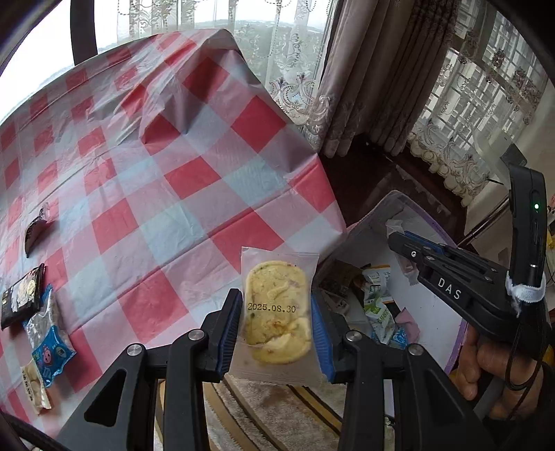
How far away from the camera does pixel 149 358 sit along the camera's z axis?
0.208ft

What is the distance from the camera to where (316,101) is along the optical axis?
90.6 centimetres

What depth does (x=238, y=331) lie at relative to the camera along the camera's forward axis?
0.101 m

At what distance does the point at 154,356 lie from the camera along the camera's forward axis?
6.5cm

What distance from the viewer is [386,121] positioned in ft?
3.905

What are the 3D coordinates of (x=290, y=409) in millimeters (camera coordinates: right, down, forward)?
(10, 107, 104)

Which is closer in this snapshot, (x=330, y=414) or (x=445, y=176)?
(x=330, y=414)

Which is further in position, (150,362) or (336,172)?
(336,172)

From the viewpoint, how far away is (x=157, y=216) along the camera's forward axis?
0.677 feet

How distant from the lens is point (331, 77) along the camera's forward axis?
29.40 inches

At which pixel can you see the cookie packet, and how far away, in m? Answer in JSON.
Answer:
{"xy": [276, 314], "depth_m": 0.105}

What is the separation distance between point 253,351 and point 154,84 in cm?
38.3

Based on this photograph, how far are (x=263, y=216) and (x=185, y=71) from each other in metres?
0.239

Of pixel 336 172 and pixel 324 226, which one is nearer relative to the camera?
pixel 324 226

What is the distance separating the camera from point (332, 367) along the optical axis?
0.064m

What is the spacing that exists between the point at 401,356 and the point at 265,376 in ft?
0.220

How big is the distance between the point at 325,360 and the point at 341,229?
177 millimetres

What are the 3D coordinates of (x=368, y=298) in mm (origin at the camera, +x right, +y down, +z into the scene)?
(157, 97, 320)
